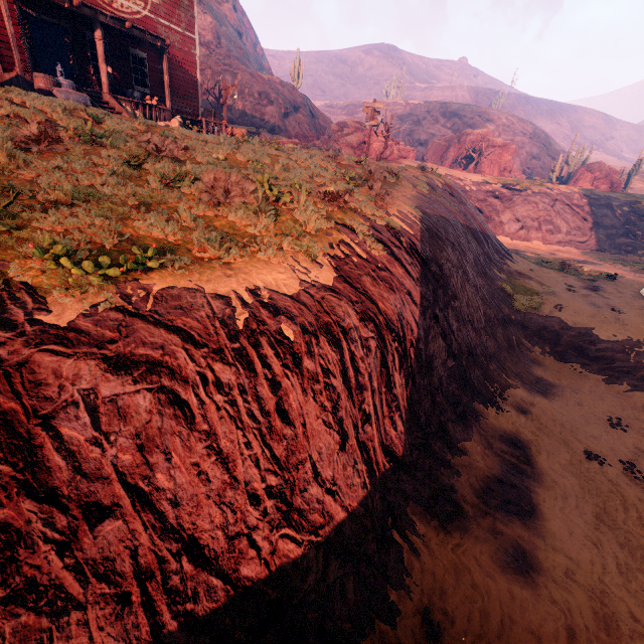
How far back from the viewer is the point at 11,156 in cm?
652

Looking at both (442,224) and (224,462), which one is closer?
(224,462)

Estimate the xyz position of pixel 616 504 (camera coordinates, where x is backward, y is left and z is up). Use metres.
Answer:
(-7.79, -7.12, -4.42)

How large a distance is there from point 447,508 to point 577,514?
3.26 meters

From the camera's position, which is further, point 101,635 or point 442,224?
point 442,224

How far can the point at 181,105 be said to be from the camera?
19.0 meters

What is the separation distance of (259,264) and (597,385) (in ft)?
45.9

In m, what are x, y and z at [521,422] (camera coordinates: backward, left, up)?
(-10.08, -6.25, -3.13)

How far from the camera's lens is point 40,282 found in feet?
13.9

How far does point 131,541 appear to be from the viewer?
3637 mm

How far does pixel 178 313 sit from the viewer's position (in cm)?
457

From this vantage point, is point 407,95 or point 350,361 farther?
point 407,95

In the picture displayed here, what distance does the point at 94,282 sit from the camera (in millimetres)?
4438

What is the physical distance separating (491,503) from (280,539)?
17.6 feet

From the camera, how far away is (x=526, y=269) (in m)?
19.8

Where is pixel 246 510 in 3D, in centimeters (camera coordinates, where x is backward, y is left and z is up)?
(-445, 105, -261)

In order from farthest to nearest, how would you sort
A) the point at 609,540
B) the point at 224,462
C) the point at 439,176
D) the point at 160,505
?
the point at 439,176, the point at 609,540, the point at 224,462, the point at 160,505

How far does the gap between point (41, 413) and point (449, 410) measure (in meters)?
9.00

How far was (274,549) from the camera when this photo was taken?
4566 millimetres

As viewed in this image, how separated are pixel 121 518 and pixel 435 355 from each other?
7.85 meters

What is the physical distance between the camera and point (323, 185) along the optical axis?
368 inches

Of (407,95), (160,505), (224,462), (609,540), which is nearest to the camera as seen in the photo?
(160,505)

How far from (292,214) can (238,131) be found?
60.3 ft
